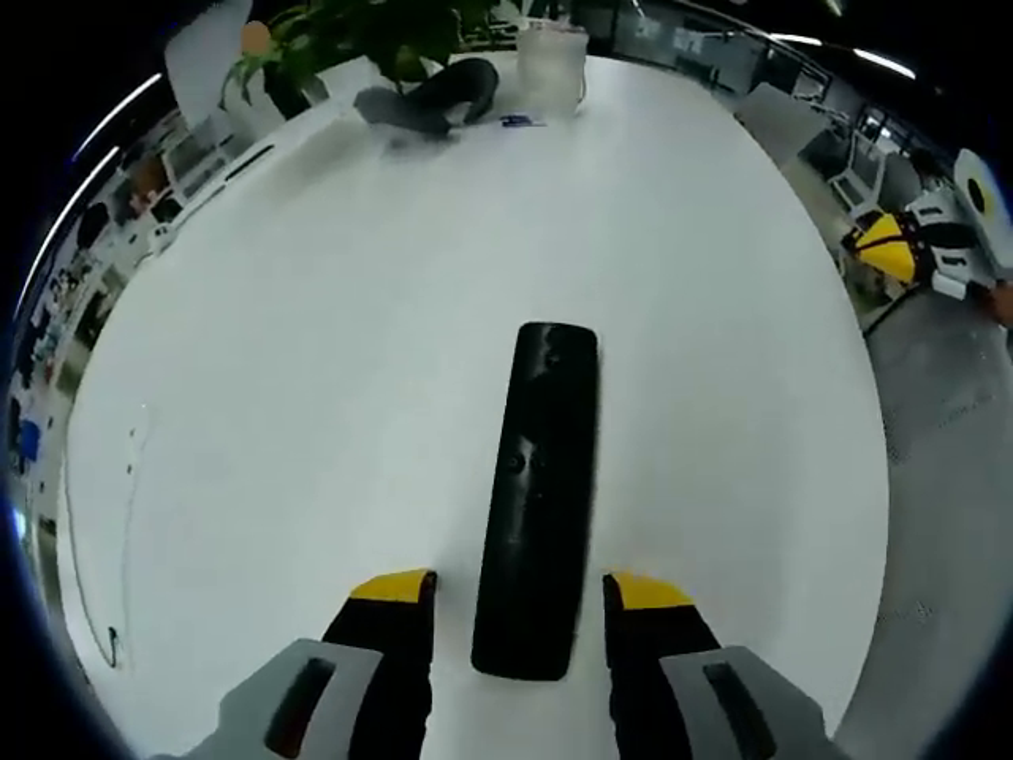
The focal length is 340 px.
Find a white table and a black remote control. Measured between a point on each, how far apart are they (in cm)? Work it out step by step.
White table: pixel (285, 395), depth ~ 15.9 cm
Black remote control: pixel (542, 493), depth ~ 12.8 cm
Offset across the image ~ 15.1 cm
Depth offset = 15.9 - 12.8 = 3.1 cm
Distance = sqrt(offset across the image**2 + depth offset**2) = sqrt(15.1**2 + 3.1**2) = 15.4 cm
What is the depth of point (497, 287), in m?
0.184
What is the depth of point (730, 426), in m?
0.151
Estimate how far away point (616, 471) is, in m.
0.144
